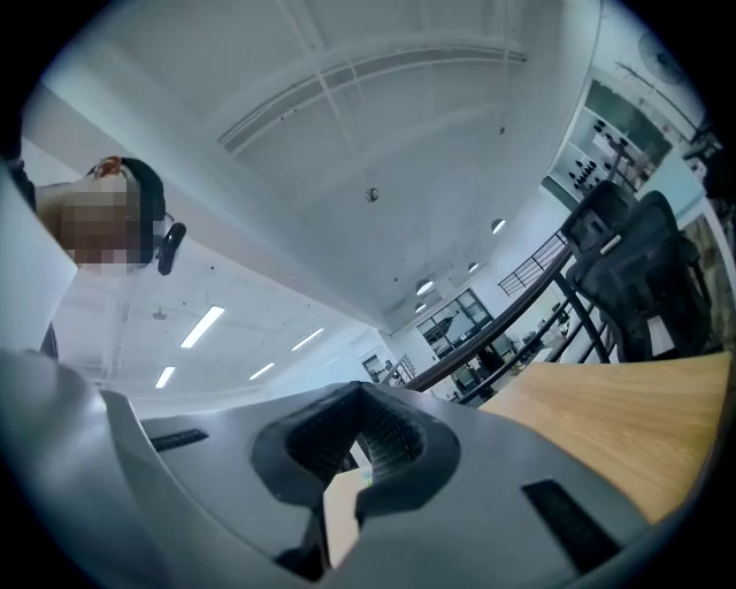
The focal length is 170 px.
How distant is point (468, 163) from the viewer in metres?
2.956

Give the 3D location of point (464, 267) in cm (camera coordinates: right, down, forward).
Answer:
(418.6, -126.5, 664.8)

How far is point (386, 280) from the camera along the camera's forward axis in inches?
203.99

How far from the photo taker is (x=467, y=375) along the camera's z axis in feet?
19.920

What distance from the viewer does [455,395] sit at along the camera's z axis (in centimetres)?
563.3

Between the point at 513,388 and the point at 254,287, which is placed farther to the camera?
the point at 254,287

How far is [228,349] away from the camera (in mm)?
3928

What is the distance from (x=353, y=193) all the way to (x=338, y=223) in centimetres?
57.5

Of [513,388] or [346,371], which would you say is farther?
[346,371]

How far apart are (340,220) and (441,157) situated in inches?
91.28

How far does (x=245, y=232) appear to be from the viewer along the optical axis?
35.73 inches

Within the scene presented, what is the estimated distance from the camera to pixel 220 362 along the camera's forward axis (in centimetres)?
411.1

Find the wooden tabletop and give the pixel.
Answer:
(621, 427)

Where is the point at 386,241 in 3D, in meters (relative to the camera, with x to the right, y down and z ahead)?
(0.520, -1.305, 3.869)

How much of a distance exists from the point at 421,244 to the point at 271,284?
3.960 m

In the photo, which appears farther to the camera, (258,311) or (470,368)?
(470,368)

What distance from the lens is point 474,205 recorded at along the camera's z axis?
4.214 m

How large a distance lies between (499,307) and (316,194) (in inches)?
290.12
